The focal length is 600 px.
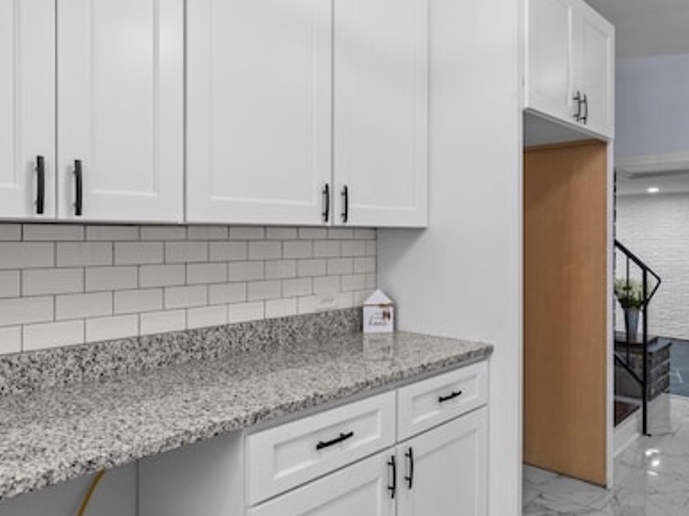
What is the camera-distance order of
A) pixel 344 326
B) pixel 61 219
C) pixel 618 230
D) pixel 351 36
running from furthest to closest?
pixel 618 230 > pixel 344 326 > pixel 351 36 > pixel 61 219

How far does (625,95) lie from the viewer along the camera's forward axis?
4.82m

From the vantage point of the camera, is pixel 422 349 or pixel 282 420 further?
pixel 422 349

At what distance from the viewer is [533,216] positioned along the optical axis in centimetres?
323

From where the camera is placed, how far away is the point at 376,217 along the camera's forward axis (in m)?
2.24

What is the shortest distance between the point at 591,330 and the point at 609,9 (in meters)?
2.00

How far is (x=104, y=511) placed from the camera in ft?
6.22

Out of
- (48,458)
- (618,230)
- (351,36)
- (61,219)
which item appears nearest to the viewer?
(48,458)

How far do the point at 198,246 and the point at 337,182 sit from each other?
1.71ft

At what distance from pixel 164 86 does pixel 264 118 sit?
1.05 feet

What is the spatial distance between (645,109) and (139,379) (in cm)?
451

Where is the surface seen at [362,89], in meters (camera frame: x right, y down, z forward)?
(0.07, -0.61, 2.18)

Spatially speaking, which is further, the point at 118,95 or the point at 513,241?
the point at 513,241

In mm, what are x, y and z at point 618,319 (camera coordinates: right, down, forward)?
(3700, 827, 7643)

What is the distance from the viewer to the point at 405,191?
7.73 ft

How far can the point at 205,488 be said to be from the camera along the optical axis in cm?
158

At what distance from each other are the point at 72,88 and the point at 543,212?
242cm

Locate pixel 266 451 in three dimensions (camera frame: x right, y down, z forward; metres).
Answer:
(-0.19, 0.48, 1.51)

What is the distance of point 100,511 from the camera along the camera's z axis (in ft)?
6.21

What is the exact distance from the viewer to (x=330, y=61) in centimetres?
207

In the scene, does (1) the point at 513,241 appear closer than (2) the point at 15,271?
No

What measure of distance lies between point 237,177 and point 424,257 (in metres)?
0.95

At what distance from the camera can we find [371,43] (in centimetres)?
221
